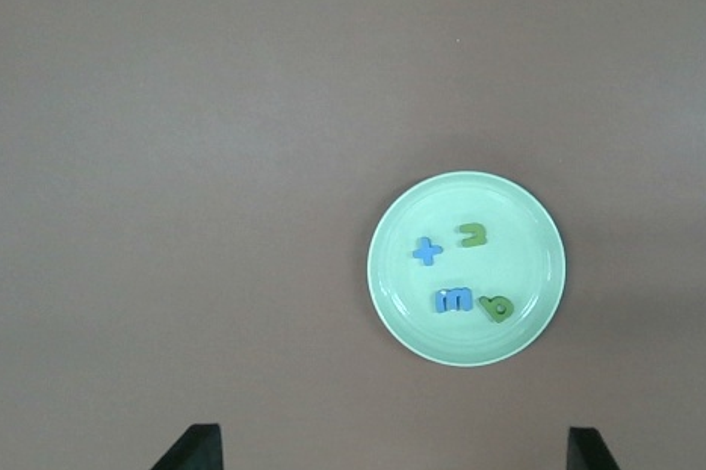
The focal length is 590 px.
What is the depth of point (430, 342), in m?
0.616
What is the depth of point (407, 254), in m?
0.613
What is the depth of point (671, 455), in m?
0.638
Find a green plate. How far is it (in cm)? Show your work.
Position in the image: (467, 248)
Edges: (397, 199), (535, 337)
Span in pixels = √((535 − 397)² + (337 − 199)²) = 195 px
Physical span ≈ 19.9 cm
Depth = focal length × physical span ÷ span in pixels = 590 × 19.9 ÷ 195 = 60.2 cm
